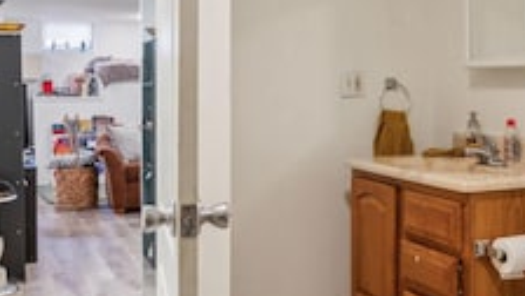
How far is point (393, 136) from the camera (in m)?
2.994
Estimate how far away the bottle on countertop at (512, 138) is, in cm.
260.2
